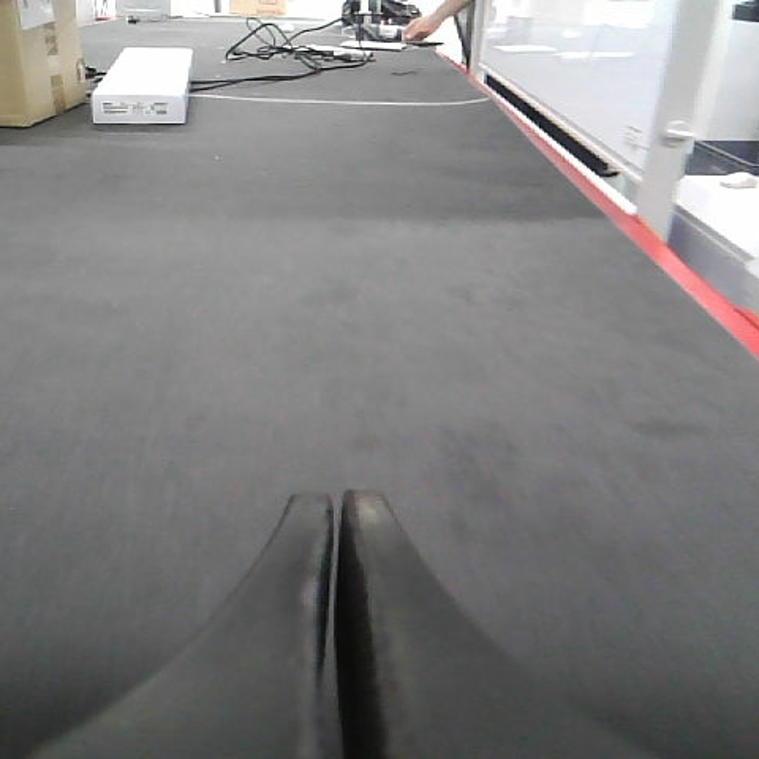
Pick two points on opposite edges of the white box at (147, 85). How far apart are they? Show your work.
Actual size ≈ 13.7 cm
Endpoints: (98, 85), (187, 85)
Size in pixels = 187 − 98 = 89 px
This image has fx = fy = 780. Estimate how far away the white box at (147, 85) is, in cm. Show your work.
Depth = focal length × actual size ÷ size in pixels = 780 × 13.7 ÷ 89 = 120.1 cm
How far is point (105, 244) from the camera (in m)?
0.718
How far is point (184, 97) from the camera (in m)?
1.215
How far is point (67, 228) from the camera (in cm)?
75.6
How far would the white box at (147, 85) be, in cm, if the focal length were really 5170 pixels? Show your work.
Depth = focal length × actual size ÷ size in pixels = 5170 × 13.7 ÷ 89 = 795.8 cm
